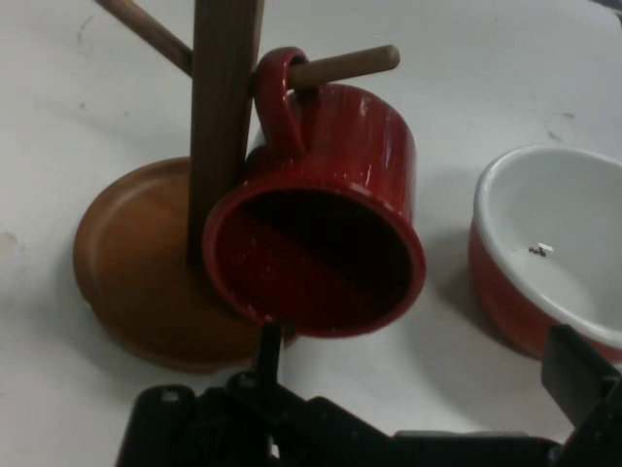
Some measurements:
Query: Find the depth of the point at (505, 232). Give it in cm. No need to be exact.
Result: 40 cm
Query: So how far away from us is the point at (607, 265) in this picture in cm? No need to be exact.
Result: 39 cm
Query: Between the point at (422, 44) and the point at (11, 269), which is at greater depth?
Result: The point at (422, 44)
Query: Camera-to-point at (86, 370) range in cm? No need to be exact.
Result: 30 cm
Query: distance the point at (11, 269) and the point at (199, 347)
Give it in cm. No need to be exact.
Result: 12 cm
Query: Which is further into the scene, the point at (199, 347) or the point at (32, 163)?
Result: The point at (32, 163)
